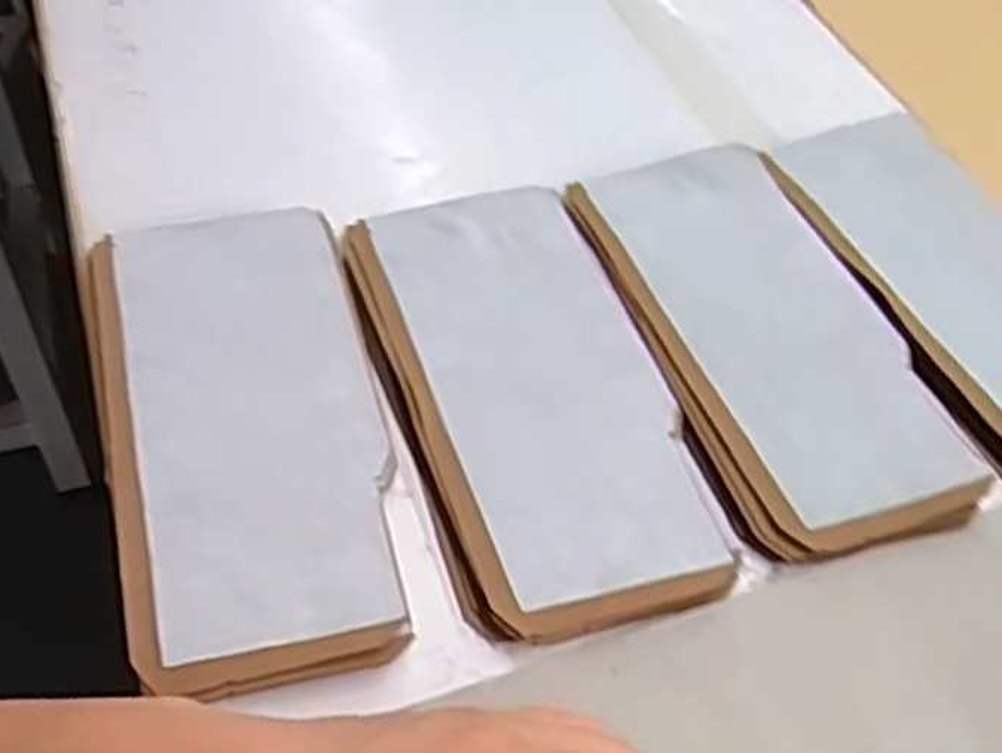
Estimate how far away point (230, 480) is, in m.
0.42
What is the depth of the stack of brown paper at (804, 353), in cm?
47.7
